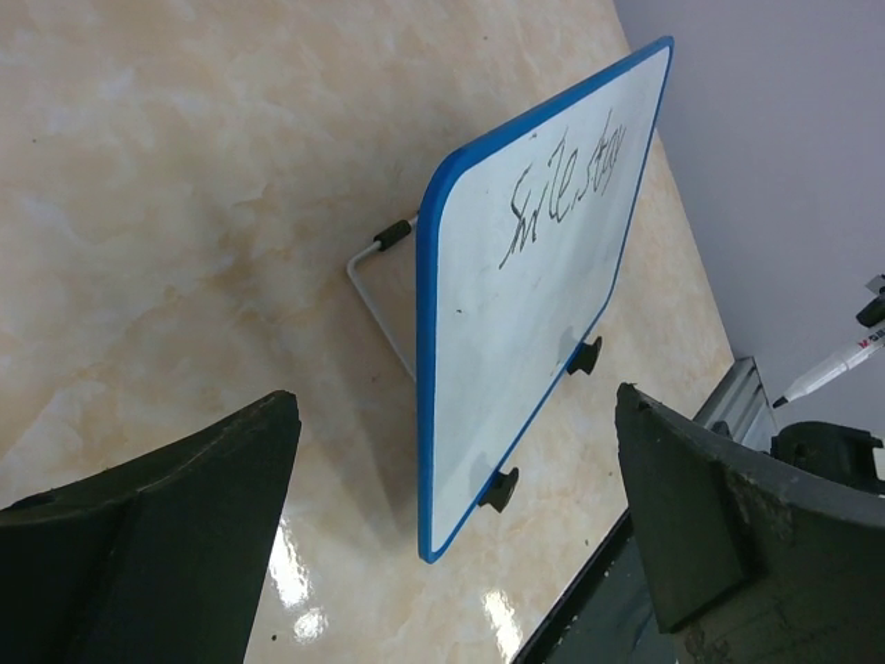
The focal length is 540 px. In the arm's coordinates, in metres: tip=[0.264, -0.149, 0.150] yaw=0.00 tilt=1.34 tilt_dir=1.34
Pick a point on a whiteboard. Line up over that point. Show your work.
Whiteboard: at (527, 208)
Where the gripper would land: (245, 455)
Offset right in the image ≈ 0.047 m
Offset up in the image ≈ 0.088 m
Image right, in the arm's axes = (cos(yaw), sin(yaw)) = (cos(0.00), sin(0.00)) = (1.000, 0.000)
Image up, in the arm's axes = (-sin(yaw), cos(yaw)) = (0.000, 1.000)
Move = offset right × image right + offset up × image up = 0.047 × (1.000, 0.000) + 0.088 × (0.000, 1.000) = (0.047, 0.088) m
New position = tip + move = (0.264, -0.149) + (0.047, 0.088) = (0.311, -0.061) m
Length of the move = √(0.047² + 0.088²) = 0.100 m
Lined up before moving (within 0.02 m)? 0.100 ≥ 0.02, so no
